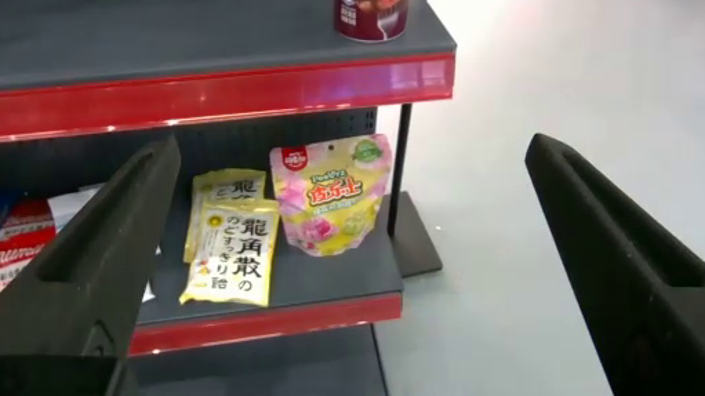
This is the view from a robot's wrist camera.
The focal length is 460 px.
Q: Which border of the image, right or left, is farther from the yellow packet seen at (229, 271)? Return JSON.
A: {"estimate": "right"}
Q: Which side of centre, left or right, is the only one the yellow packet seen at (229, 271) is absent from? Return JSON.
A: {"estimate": "right"}
